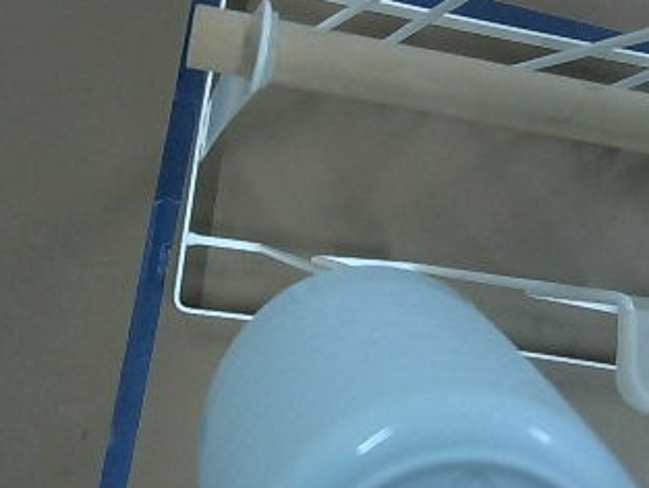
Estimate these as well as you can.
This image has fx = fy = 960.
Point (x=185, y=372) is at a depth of 0.37 m.
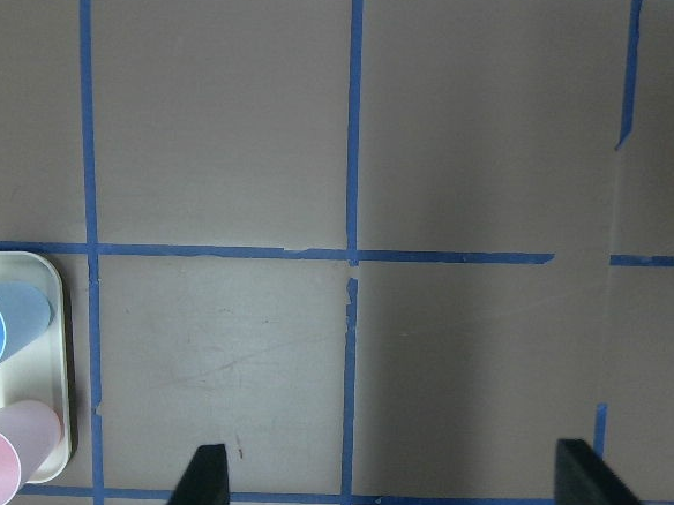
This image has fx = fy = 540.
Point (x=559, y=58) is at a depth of 0.47 m.
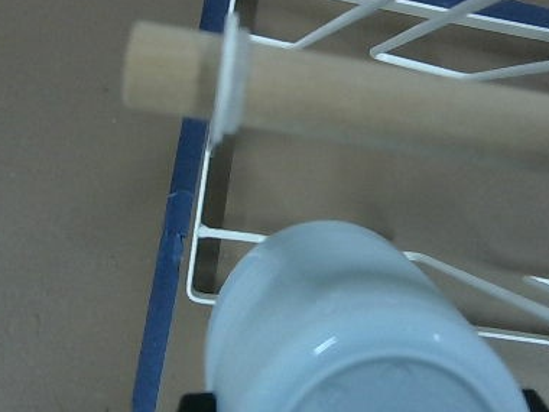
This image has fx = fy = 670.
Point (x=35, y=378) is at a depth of 0.27 m.
